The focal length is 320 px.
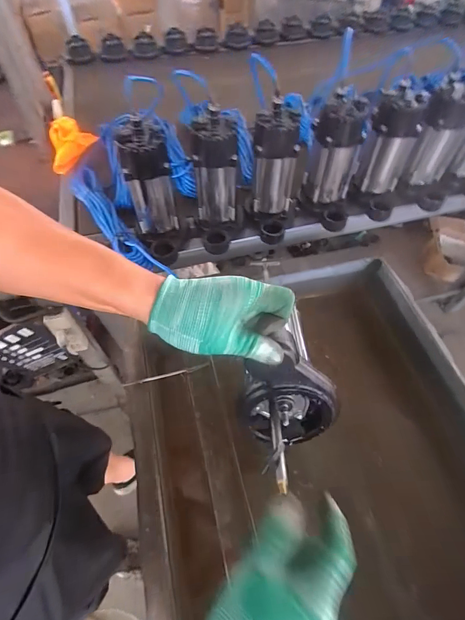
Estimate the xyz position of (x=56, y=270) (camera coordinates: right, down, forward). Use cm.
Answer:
(-15.6, -3.5, 28.2)

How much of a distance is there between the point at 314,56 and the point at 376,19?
0.976ft

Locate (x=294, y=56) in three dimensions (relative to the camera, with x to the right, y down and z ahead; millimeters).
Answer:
(263, -1080, 1364)

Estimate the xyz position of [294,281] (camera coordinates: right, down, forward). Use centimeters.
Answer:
(14.1, -6.6, 72.9)

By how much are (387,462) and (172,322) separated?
71.6cm

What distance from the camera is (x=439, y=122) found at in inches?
26.52

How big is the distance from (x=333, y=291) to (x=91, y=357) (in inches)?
29.86

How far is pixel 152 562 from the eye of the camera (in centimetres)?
43.2

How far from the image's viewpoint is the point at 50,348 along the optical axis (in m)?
1.194

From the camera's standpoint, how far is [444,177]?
0.812 m

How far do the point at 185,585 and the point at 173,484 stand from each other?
0.633ft

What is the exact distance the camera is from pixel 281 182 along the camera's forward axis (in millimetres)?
712

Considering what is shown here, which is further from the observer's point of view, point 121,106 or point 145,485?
point 121,106

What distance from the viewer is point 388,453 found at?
76.1 cm

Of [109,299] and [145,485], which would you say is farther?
[145,485]

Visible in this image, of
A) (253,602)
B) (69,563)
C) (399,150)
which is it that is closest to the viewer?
(253,602)

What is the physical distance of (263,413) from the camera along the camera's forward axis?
15.85 inches

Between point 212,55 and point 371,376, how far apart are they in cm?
139.4

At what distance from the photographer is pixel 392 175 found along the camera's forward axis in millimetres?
738

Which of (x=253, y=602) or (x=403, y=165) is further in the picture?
(x=403, y=165)

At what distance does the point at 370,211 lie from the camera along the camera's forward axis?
2.523ft

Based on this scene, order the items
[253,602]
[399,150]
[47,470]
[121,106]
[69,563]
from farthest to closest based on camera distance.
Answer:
[121,106] → [399,150] → [69,563] → [47,470] → [253,602]

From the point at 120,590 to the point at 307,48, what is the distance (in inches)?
82.93
